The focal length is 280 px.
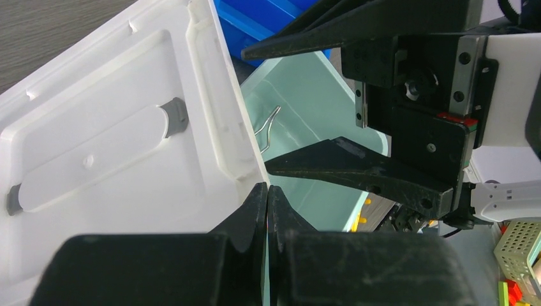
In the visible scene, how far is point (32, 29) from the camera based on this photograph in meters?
0.322

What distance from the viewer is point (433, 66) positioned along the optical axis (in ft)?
0.516

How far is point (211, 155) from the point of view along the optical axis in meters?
0.176

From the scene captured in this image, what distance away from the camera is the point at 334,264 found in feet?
0.105

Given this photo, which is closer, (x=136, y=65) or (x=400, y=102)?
(x=400, y=102)

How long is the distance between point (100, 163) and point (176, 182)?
0.076 metres

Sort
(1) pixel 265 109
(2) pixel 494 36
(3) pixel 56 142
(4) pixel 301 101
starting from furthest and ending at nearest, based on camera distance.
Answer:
(1) pixel 265 109
(4) pixel 301 101
(3) pixel 56 142
(2) pixel 494 36

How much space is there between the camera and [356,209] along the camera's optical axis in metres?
0.348

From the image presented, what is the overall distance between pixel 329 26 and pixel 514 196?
49.3cm

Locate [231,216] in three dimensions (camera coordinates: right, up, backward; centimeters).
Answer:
(-1.3, -2.2, -9.5)

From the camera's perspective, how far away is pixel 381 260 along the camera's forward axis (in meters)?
0.032

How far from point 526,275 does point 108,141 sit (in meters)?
1.067

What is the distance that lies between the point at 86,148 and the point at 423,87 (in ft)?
0.833

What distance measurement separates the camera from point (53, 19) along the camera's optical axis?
0.334m

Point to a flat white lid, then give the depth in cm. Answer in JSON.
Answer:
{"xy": [114, 146], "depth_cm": 21.3}

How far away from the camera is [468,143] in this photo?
14.8 centimetres

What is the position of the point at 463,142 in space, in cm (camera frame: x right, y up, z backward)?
(10.5, 0.6, -14.8)

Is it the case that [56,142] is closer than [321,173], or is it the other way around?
[321,173]
